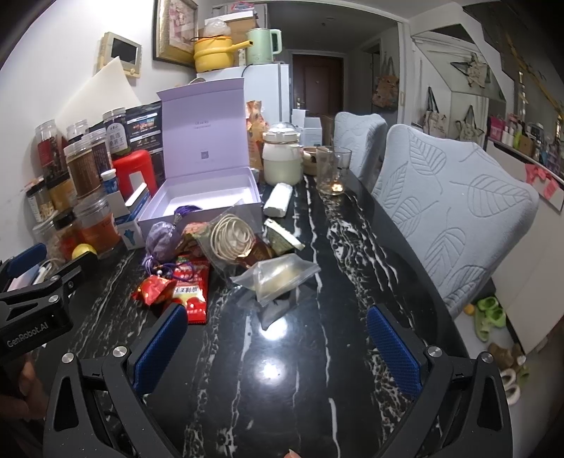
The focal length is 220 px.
**Toward the white jar @ x=282, y=152, how far does the lilac box @ x=208, y=172 need to go in each camera direction: left/right, up/down, forward/back? Report lengths in centimetres.**
Right 18.7 centimetres, up 3.7 centimetres and back 2.7 centimetres

**Is the white jar under 7.5 centimetres across?**
No

